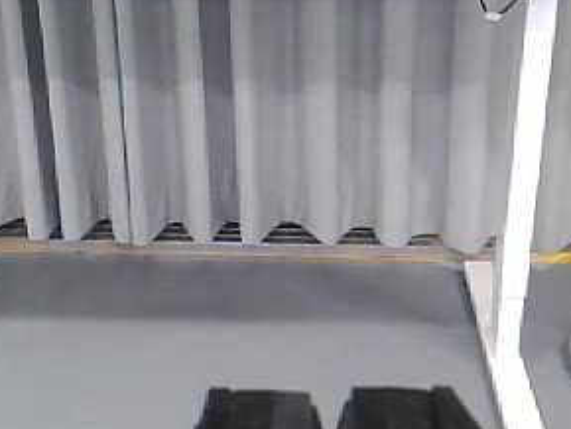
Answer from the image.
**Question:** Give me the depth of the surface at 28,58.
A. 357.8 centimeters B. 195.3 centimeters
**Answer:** B. 195.3 centimeters

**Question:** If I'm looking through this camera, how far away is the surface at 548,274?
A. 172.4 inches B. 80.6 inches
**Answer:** B. 80.6 inches

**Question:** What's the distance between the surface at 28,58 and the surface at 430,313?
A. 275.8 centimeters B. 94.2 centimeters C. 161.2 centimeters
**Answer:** B. 94.2 centimeters

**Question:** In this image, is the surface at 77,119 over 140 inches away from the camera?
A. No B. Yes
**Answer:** A. No

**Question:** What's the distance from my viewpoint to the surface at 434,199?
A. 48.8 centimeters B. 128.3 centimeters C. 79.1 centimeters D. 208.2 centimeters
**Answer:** D. 208.2 centimeters

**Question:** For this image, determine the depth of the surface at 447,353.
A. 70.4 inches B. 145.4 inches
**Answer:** A. 70.4 inches

